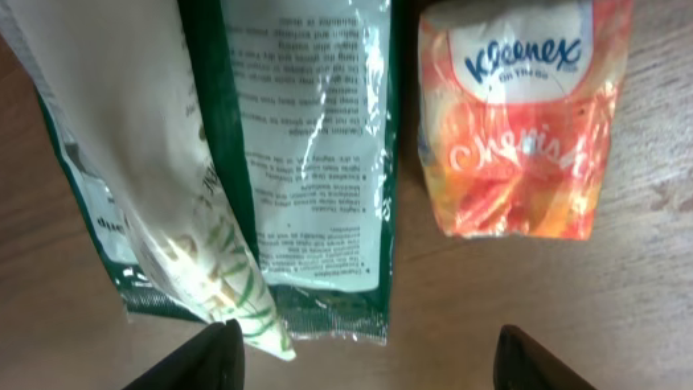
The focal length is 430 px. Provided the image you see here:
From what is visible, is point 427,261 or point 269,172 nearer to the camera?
point 269,172

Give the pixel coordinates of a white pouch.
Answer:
(176, 220)

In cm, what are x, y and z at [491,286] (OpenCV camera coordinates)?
(6.6, 4.2, 19.4)

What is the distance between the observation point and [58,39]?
94 millimetres

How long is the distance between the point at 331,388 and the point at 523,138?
0.193 meters

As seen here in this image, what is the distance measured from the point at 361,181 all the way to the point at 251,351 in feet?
0.454

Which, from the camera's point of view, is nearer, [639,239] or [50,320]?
[639,239]

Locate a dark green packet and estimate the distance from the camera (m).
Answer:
[322, 127], 0.147 m

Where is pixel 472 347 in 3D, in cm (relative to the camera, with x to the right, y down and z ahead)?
(6.5, 7.8, 21.8)

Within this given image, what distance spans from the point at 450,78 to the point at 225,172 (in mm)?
87

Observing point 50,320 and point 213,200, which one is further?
point 50,320

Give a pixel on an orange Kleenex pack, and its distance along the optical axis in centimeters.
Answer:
[519, 122], 12.5 centimeters

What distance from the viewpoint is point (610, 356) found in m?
0.210

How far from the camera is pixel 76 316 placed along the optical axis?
24.8 centimetres

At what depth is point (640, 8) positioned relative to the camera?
125 mm

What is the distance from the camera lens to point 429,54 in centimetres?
12.2

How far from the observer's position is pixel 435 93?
126mm

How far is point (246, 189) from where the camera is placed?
16.3cm

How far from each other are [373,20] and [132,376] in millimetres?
267

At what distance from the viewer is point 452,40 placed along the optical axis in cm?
11.8
